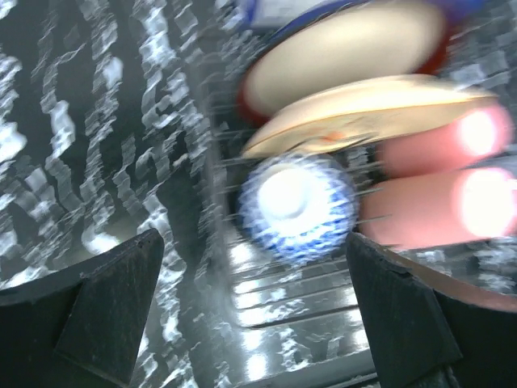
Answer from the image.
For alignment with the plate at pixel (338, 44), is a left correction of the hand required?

No

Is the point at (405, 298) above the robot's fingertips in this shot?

No.

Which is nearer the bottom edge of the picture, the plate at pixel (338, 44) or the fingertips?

The fingertips are closer to the bottom edge than the plate at pixel (338, 44).

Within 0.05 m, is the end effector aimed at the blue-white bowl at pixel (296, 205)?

No

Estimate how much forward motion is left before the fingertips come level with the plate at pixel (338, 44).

The approach depth from the fingertips to the plate at pixel (338, 44) is about 0.171 m.

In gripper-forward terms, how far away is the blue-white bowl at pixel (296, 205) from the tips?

The along-axis distance from the fingertips to the blue-white bowl at pixel (296, 205) works out to 0.092 m.

